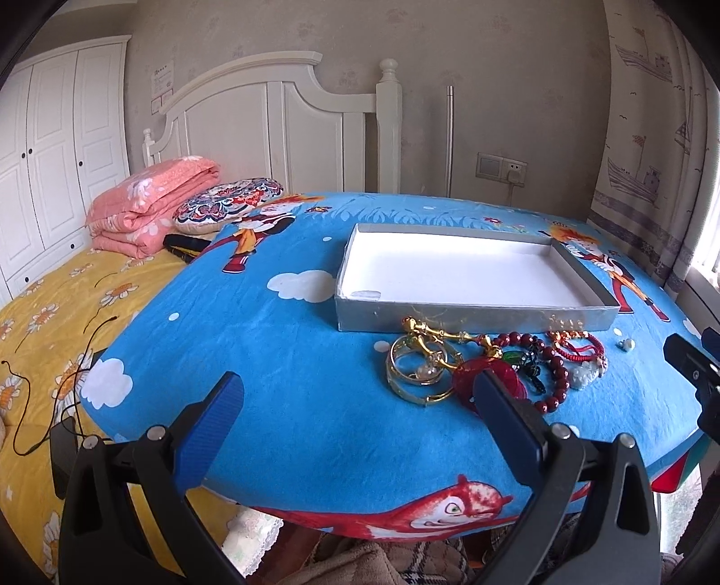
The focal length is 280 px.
Depth estimate for the point at x=300, y=295, please. Answer in millimetres.
275

From the camera's point of view, is the point at x=389, y=195 or the point at x=212, y=320 farther away?
point at x=389, y=195

From the camera, how far is the point at x=366, y=329, in millimetres?
226

Is the point at x=350, y=285 more distant from the camera than 500 mm? Answer yes or no.
no

How far does the point at x=153, y=421 sit from the point at x=389, y=195, in millimetres?
568

